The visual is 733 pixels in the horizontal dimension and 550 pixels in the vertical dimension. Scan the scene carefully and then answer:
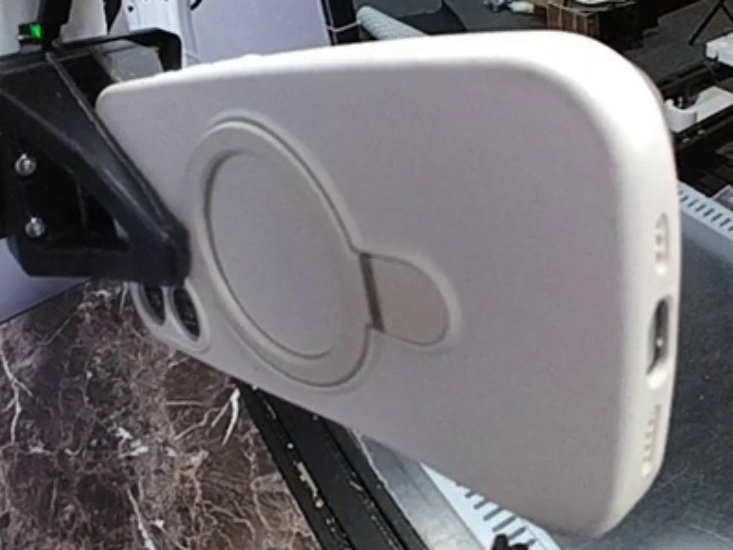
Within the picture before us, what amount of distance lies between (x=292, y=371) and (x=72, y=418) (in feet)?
1.604

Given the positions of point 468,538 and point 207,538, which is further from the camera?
point 207,538

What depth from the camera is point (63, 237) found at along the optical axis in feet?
0.583

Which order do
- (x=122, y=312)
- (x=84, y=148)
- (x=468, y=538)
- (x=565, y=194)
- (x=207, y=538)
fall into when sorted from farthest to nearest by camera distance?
(x=122, y=312)
(x=207, y=538)
(x=468, y=538)
(x=84, y=148)
(x=565, y=194)

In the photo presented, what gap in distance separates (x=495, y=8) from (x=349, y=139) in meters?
3.634

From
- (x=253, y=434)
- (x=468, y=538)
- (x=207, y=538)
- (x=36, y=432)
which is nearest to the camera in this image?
(x=468, y=538)

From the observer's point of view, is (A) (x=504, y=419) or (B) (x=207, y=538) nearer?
(A) (x=504, y=419)

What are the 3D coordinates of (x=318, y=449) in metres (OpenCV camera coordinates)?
(-0.036, 0.132, 0.468)

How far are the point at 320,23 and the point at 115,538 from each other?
24.19 inches

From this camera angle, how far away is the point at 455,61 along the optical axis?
7.1 centimetres

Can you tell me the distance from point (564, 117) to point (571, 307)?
2.3 cm

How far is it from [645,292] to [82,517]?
499 millimetres

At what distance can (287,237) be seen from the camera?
0.113 m

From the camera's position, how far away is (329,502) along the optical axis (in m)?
0.430

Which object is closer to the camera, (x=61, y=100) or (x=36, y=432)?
(x=61, y=100)

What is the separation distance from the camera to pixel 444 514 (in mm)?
405

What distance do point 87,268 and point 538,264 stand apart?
138mm

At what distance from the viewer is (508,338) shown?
83 mm

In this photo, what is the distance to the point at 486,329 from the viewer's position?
0.281 ft

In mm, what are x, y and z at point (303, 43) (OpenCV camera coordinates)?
(-79, -287, 749)

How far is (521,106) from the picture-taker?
0.067m

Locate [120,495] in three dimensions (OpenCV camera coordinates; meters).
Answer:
(-0.195, 0.178, 0.461)

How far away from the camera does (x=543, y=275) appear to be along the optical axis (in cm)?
7.4
